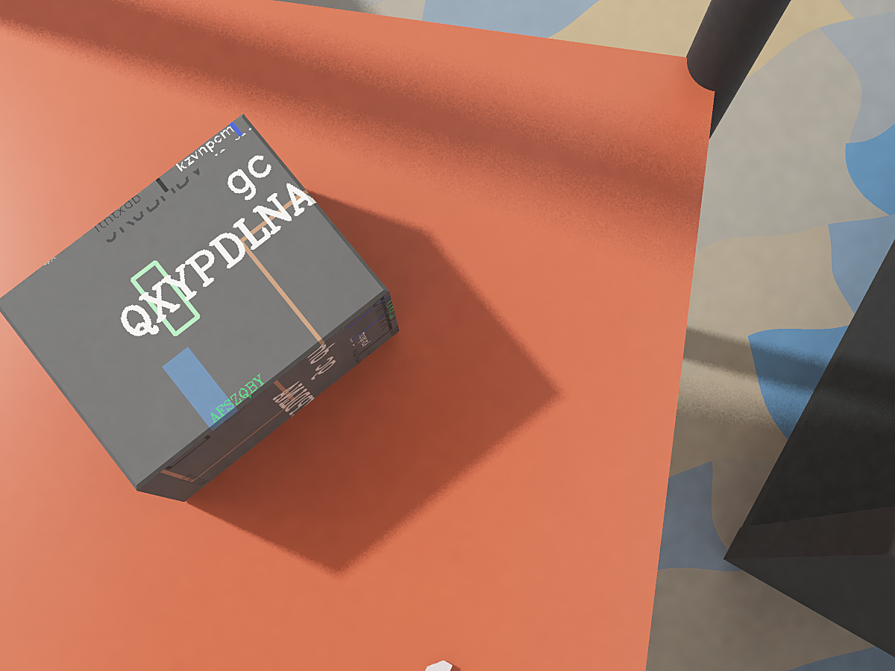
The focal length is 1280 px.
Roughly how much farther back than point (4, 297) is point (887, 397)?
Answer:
35.8 cm
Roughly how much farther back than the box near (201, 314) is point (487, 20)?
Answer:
41.4 cm
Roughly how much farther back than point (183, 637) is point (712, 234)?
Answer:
35.8 cm
